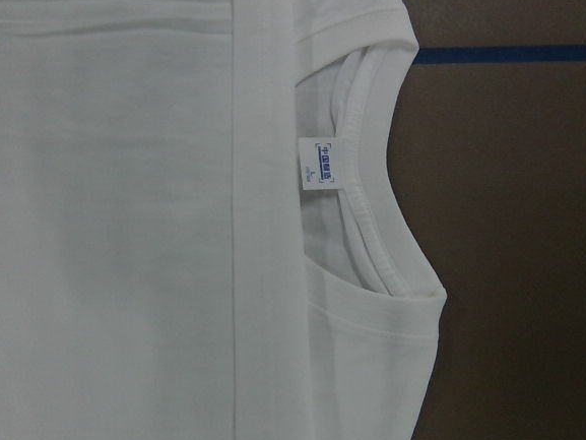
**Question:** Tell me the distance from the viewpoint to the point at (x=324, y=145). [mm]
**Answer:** roughly 269 millimeters

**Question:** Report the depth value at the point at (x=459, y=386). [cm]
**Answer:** roughly 25.8 centimeters

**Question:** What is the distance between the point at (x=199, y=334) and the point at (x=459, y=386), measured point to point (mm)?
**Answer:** roughly 147 millimeters

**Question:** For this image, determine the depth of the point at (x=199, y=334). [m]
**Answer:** roughly 0.264 meters

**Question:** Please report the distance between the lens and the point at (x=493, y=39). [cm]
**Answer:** roughly 27.7 centimeters

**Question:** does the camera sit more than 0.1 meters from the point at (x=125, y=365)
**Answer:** yes

